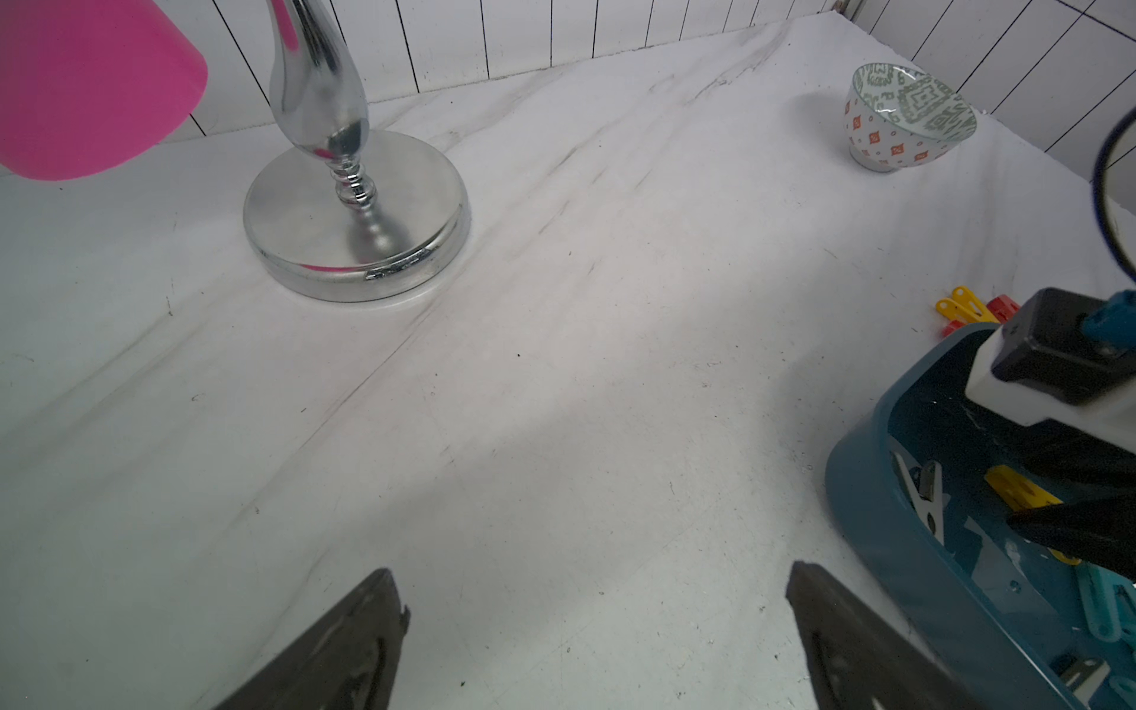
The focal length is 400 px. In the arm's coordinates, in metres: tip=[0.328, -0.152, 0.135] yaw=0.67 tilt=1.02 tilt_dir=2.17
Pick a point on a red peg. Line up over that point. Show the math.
Red peg: at (1001, 303)
Going straight down, the gripper lands at: (551, 598)
Error right in the picture: about 0.351 m
Error up in the picture: about 0.194 m
Picture right, in the arm's axes = (cos(yaw), sin(yaw)) = (cos(0.67), sin(0.67)) = (0.784, 0.621)
Picture up, in the arm's axes = (-sin(yaw), cos(yaw)) = (-0.621, 0.784)
Move = error right * picture right + error up * picture up = 0.351 * (0.784, 0.621) + 0.194 * (-0.621, 0.784) = (0.155, 0.370) m
Goal = tip + move = (0.328, -0.152) + (0.155, 0.370) = (0.483, 0.218) m
Distance to move = sqrt(0.155^2 + 0.370^2) = 0.401 m
Already lined up (within 0.02 m)? 0.401 >= 0.02, so no
